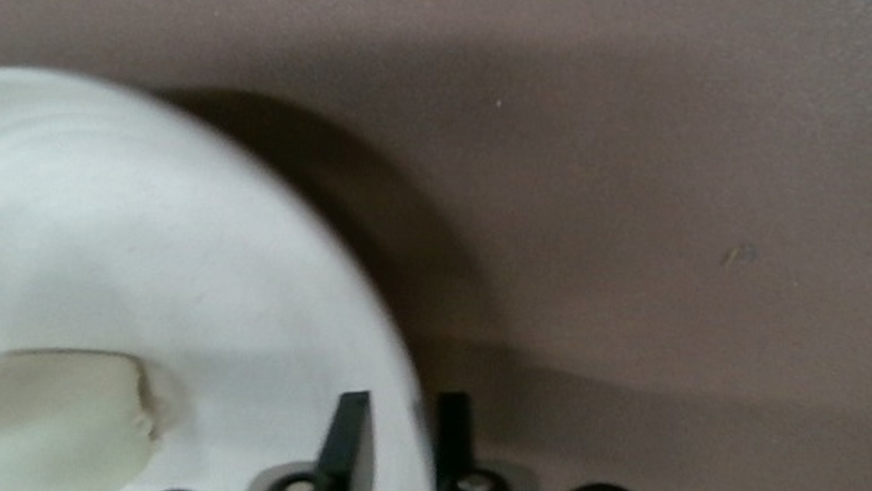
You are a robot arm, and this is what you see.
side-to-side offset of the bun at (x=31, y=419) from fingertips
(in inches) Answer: 3.8 to the left
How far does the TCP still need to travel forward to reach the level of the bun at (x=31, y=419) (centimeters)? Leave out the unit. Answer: 1.4
